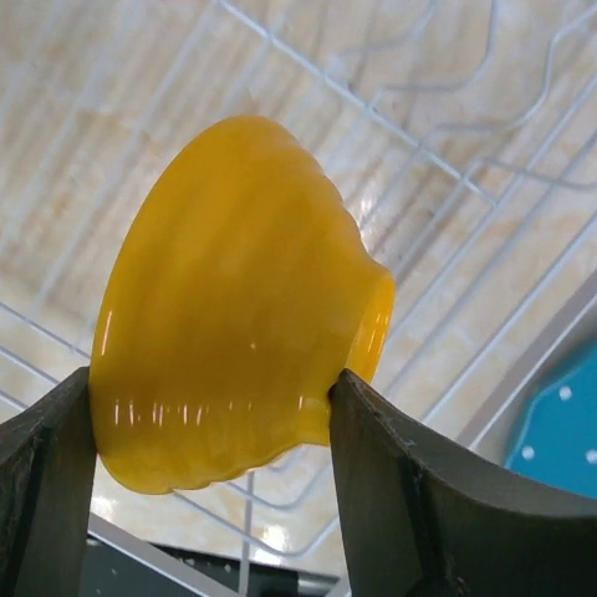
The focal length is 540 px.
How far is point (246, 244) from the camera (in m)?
0.137
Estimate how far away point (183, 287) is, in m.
0.130
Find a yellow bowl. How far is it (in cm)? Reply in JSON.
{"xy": [228, 287], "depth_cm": 13.3}
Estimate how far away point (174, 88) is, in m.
0.283
